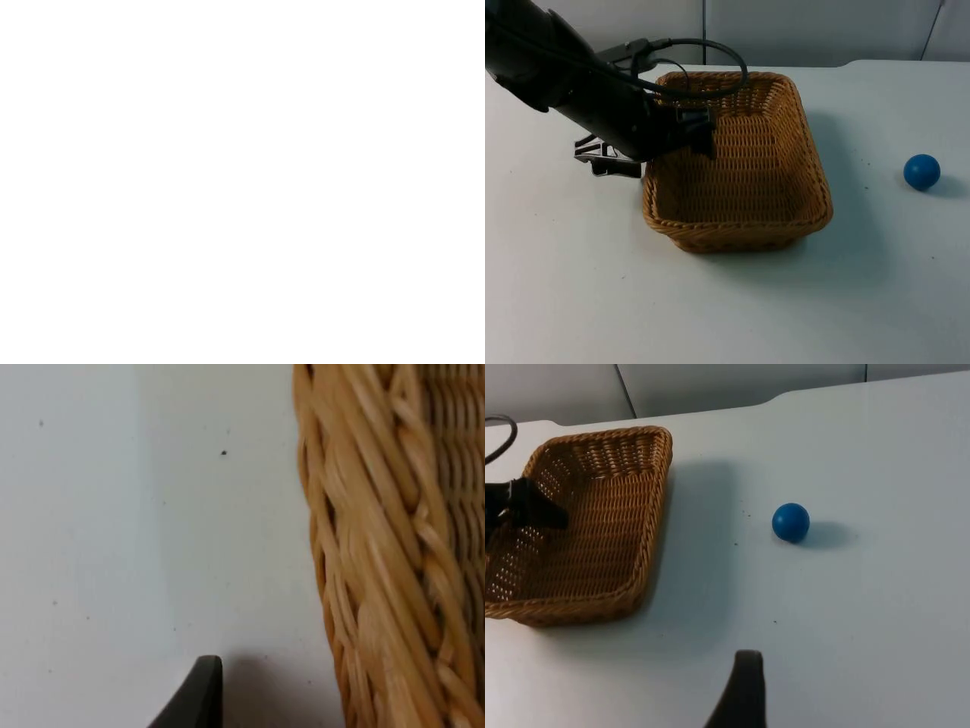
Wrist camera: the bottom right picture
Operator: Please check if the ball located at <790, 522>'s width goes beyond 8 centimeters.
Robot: no
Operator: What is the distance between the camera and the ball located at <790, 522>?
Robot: Approximately 509 millimeters.
